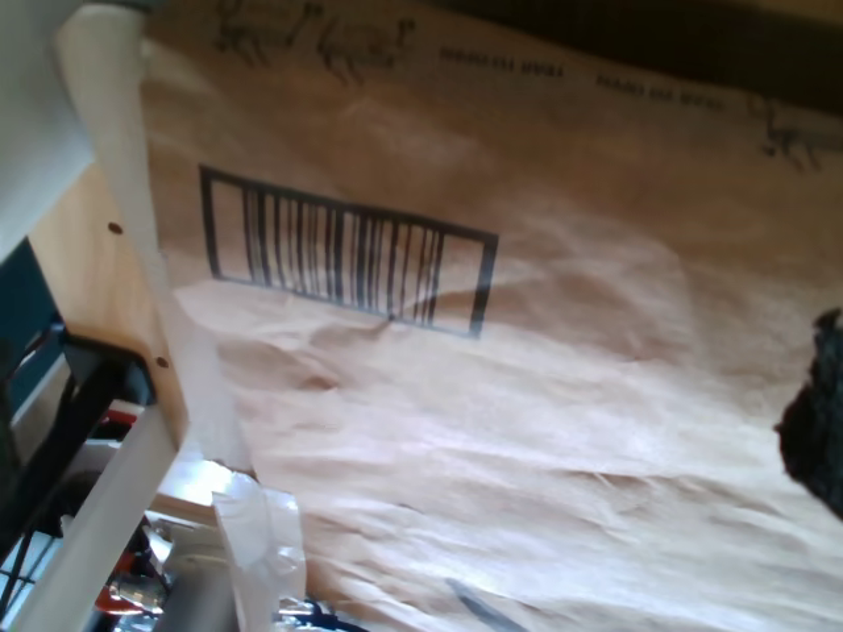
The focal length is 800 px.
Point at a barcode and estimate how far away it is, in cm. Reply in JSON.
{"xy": [347, 250], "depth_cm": 20.1}
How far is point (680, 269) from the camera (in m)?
0.181
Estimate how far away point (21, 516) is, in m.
0.417
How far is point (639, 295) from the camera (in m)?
0.188
